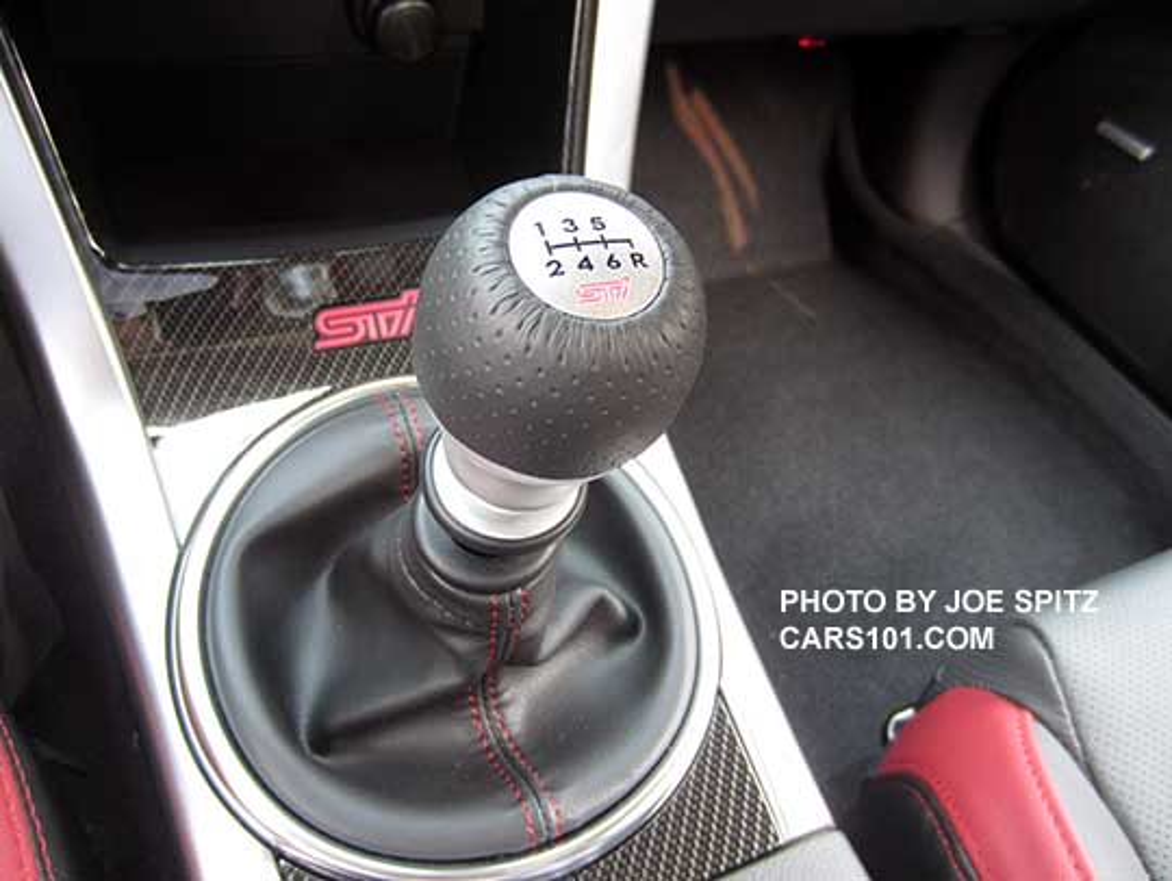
the black perforated leather shift knob at (558, 326) width, estimated (mm): 54
farther target (the black leather shift boot, the black perforated leather shift knob at (558, 326)): black leather shift boot
the black leather shift boot_width (mm): 121
Euclidean distance the black leather shift boot at (428, 682) to the black perforated leather shift knob at (558, 326) (mm): 131
